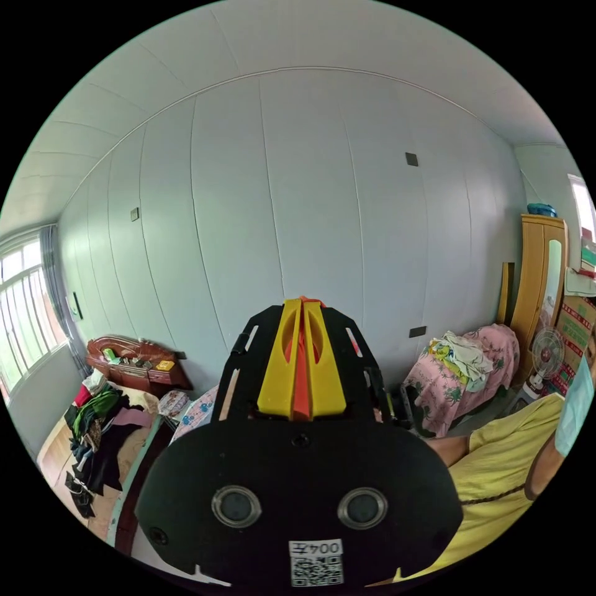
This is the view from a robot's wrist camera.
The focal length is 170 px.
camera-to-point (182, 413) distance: 1.47 metres
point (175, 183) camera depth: 1.13 metres
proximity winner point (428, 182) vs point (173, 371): point (428, 182)
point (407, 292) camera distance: 1.49 metres
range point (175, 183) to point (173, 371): 1.98 metres
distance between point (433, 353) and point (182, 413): 2.79 metres
